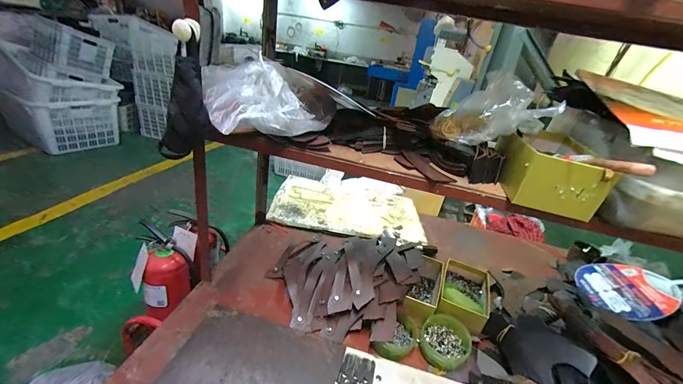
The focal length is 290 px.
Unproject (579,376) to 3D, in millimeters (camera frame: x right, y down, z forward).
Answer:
(435, 336, 535)

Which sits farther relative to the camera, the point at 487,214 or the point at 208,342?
the point at 487,214

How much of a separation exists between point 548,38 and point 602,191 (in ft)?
6.197

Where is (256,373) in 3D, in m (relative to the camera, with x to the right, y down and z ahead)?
(-0.152, 0.323, 0.523)

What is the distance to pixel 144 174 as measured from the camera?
1.939 metres

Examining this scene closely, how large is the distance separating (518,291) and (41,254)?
174.9cm

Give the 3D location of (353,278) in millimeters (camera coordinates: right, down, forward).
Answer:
(28, 197, 672)

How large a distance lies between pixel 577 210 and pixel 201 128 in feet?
2.035

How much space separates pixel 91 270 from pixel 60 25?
1.655 meters

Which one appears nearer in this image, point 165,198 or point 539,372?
point 539,372

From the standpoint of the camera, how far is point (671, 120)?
1.367 feet

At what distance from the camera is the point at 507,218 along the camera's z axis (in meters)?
1.490

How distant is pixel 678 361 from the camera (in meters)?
0.545

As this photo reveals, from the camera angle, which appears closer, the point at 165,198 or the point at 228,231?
the point at 228,231

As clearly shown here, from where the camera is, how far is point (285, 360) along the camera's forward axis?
0.551 metres

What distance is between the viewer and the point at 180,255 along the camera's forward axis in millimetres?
887

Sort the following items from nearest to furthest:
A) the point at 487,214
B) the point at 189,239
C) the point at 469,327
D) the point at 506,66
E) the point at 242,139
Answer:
1. the point at 242,139
2. the point at 469,327
3. the point at 189,239
4. the point at 487,214
5. the point at 506,66

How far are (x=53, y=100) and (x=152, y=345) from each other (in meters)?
2.058

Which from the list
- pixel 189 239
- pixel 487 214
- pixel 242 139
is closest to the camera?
pixel 242 139

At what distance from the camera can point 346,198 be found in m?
1.169

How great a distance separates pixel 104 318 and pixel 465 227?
1.325 metres

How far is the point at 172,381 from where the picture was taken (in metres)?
0.491

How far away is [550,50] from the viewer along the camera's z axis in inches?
71.36
